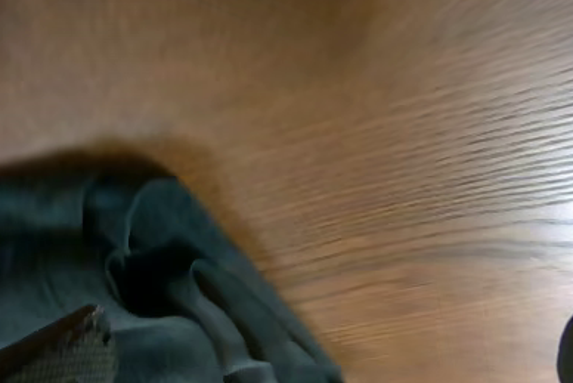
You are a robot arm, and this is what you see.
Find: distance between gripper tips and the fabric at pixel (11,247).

It's 0.136 m.

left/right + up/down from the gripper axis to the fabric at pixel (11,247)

Go 0.115 m to the left and 0.028 m down.

